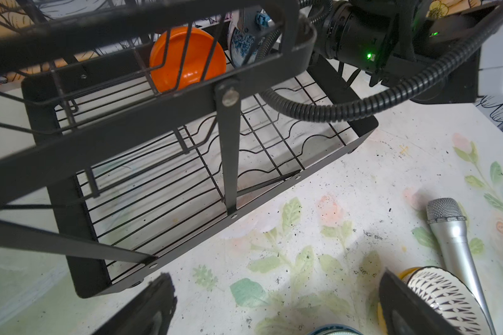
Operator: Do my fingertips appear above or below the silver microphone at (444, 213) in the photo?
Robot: below
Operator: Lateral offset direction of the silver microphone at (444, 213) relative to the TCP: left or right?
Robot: right
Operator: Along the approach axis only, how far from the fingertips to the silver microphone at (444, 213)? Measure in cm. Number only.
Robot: 19.1
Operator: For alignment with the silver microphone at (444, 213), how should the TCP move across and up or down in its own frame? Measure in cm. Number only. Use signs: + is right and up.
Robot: [25.7, -11.5]
